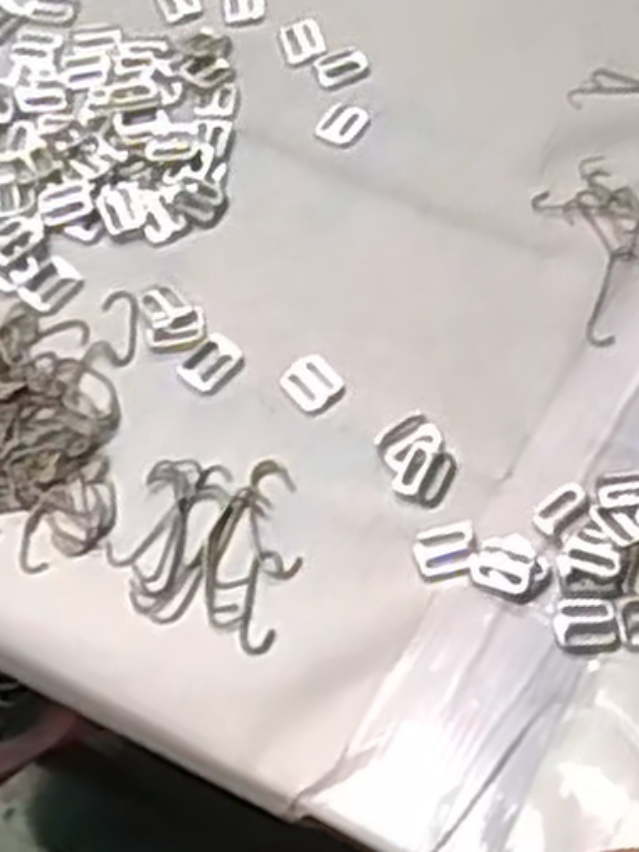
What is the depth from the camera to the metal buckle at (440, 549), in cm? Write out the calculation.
Edges: (412, 550), (475, 550)
Physical span parallel to the image plane ≈ 2.3 cm
Apparent span = 475 − 412 = 63 px
Focal length ≈ 1280 px
Depth = focal length × physical span ÷ apparent span = 1280 × 2.3 ÷ 63 = 46.7 cm
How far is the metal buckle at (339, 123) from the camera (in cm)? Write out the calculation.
Edges: (315, 126), (370, 126)
Physical span parallel to the image plane ≈ 2.3 cm
Apparent span = 370 − 315 = 55 px
Depth = focal length × physical span ÷ apparent span = 1280 × 2.3 ÷ 55 = 53.5 cm
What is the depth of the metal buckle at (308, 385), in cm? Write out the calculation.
Edges: (293, 362), (333, 407)
Physical span parallel to the image plane ≈ 2.3 cm
Apparent span = √((333 − 293)² + (407 − 362)²) = 60 px
Depth = focal length × physical span ÷ apparent span = 1280 × 2.3 ÷ 60 = 49.1 cm
